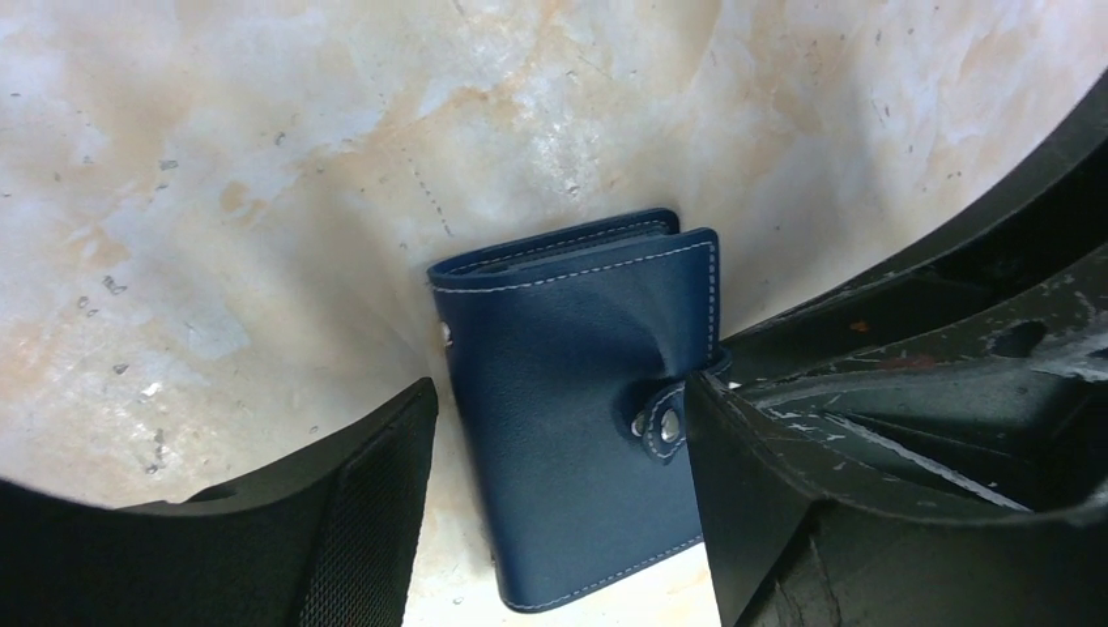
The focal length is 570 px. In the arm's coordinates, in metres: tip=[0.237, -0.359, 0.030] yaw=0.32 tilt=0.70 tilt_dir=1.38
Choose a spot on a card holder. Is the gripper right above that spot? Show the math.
Card holder: at (579, 307)
Where the gripper would land: (563, 386)
Error right in the image ≈ 0.002 m
Error up in the image ≈ 0.022 m
Image right, in the arm's axes = (cos(yaw), sin(yaw)) = (cos(0.32), sin(0.32)) = (0.949, 0.315)
Image up, in the arm's axes = (-sin(yaw), cos(yaw)) = (-0.315, 0.949)
Move = error right · image right + error up · image up = 0.002 · (0.949, 0.315) + 0.022 · (-0.315, 0.949) = (-0.005, 0.022) m
New position = tip + move = (0.237, -0.359) + (-0.005, 0.022) = (0.232, -0.337) m
Length of the move = √((-0.005)² + 0.022²) = 0.023 m
Lined up (within 0.02 m)? 0.023 ≥ 0.02, so no
